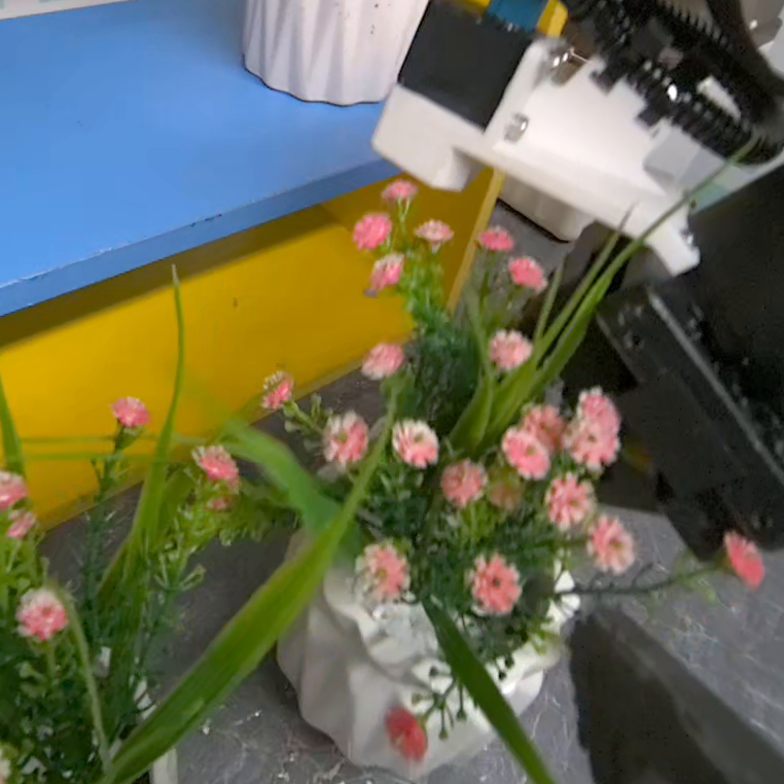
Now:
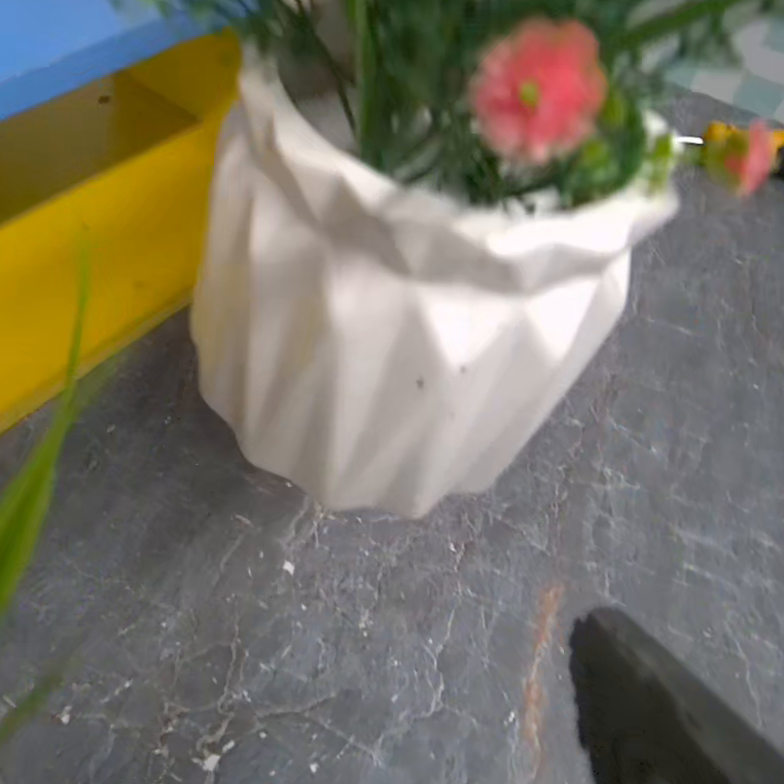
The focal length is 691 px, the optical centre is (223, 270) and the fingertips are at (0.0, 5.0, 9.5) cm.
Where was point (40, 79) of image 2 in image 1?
[270, 207]
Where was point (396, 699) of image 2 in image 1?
[484, 779]
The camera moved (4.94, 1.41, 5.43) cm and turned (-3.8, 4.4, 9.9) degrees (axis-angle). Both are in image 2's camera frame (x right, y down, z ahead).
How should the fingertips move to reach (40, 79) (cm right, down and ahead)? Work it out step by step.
In image 1: (270, 207)
Lens distortion: small
Corrected for the turn = (270, 207) rotated by (3.8, -4.4, -9.9) degrees = (202, 158)
Shift in x = 202 - 40 = 162 px
Pixels from centre = 202 - 223 = -21 px
Depth = (focal length * move right - pixels from centre * move ahead) / shift = (691 * 4.94 - (-21) * 5.43) / 162 = (3413.54 - (-114.03)) / 162 = 3527.57 / 162 = 21.8 cm
Right of the camera ≈ -5.7 cm
Down from the camera ≈ -5.6 cm
Offset = (right, down, depth) - fingertips = (-5.7, -5.6, 21.8) - (0.0, 5.0, 9.5) = (-5.7, -10.6, 12.3) cm
Would the fingertips close on that exact spot? no
